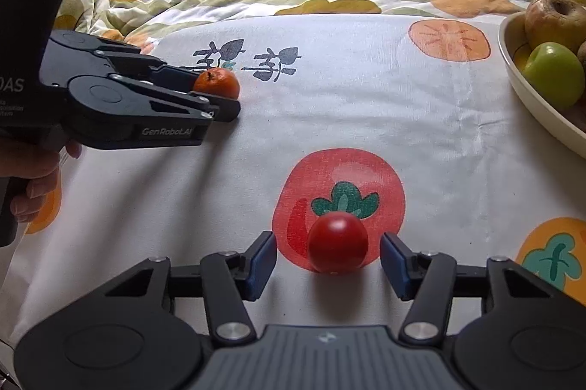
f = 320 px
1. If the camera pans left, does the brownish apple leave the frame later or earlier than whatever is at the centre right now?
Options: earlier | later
earlier
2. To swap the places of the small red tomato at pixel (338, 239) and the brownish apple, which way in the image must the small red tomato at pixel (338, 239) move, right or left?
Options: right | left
right
